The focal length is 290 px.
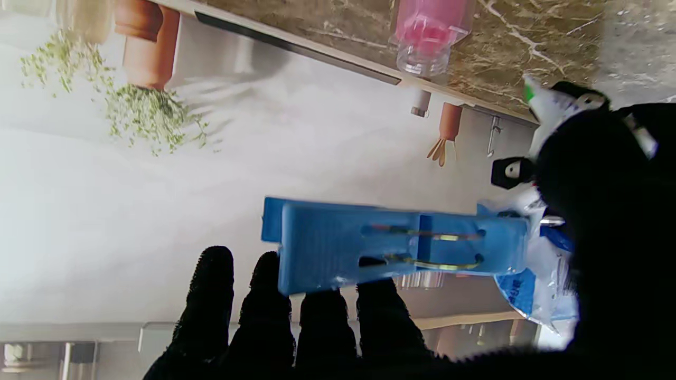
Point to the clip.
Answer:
[402, 243]

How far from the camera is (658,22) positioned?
332 mm

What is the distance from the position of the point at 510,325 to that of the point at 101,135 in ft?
4.11

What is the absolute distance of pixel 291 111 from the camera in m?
0.67

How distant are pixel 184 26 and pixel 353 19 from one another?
34.6 cm

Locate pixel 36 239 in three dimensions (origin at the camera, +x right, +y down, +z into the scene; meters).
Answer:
(-0.550, 0.096, 0.535)

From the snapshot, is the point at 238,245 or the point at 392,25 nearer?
the point at 392,25

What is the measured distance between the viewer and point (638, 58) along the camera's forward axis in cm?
41.1

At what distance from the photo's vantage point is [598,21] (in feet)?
1.15

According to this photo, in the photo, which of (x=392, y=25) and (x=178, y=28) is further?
(x=178, y=28)

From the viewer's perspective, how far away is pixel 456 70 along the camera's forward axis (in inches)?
22.77

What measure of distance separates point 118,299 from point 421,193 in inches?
29.68

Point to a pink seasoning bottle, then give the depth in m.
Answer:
(430, 32), 0.261 m

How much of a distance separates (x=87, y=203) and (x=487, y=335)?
1.13 m

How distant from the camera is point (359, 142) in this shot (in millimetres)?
730

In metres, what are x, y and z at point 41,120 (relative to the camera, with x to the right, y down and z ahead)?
(-0.520, -0.125, 0.514)

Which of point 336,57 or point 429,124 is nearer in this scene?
point 336,57

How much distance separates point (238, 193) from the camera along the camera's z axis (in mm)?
650

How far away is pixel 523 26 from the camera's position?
1.287 ft
